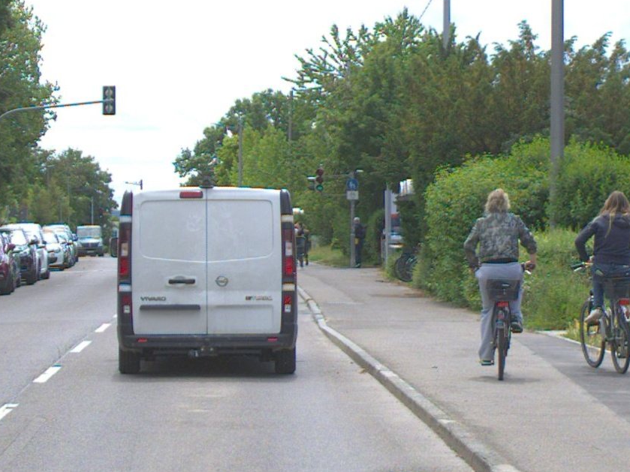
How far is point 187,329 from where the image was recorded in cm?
2554

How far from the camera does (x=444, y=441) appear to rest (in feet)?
62.7

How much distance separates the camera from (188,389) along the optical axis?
2516 centimetres

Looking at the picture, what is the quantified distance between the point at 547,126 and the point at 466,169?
2008 mm

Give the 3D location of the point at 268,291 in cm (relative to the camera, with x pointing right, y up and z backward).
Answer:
(-46, -55, -2541)

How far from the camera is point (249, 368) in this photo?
93.8 feet

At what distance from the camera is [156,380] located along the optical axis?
25.9 meters

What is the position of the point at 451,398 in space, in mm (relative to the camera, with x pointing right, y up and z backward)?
(1198, -1418, -22524)

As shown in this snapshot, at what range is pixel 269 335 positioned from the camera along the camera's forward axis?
25.4 m

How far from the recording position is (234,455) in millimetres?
17909

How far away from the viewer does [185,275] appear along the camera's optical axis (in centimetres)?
2538

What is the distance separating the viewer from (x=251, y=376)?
27.0 metres

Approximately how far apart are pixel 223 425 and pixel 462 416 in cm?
190

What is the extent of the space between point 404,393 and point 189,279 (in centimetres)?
251

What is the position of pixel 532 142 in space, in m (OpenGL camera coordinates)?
(4.73, 2.01, -56.04)
